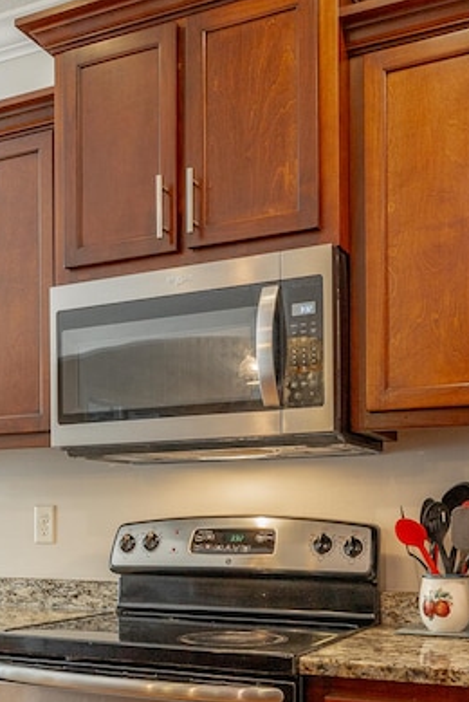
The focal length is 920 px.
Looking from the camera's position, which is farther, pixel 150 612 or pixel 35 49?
pixel 35 49

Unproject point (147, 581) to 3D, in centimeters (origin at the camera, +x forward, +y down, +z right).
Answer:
(245, 64, -24)

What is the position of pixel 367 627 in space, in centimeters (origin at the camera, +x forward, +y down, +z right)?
(217, 68, 33)

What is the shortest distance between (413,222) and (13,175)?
46.3 inches

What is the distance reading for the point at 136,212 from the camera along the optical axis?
7.88 feet

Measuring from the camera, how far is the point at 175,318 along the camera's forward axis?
2.28m

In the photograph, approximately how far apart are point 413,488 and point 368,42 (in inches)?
40.6

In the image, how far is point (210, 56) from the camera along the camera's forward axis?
237 cm

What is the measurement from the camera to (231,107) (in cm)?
233

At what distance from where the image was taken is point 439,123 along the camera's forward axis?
84.8 inches

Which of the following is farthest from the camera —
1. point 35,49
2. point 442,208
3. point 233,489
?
point 35,49

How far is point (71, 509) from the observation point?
2.80 m

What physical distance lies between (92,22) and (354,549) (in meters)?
1.48

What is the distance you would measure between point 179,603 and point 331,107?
126cm

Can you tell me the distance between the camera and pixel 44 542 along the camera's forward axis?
282 cm

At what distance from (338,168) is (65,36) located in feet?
2.81

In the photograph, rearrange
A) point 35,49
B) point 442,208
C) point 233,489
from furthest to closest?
point 35,49
point 233,489
point 442,208

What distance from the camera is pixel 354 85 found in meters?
2.26

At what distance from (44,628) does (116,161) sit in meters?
1.18

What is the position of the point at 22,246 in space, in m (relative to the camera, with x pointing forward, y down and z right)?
(2.65, -0.27, -0.59)

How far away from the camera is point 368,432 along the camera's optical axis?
216 centimetres

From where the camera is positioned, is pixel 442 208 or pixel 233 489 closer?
pixel 442 208
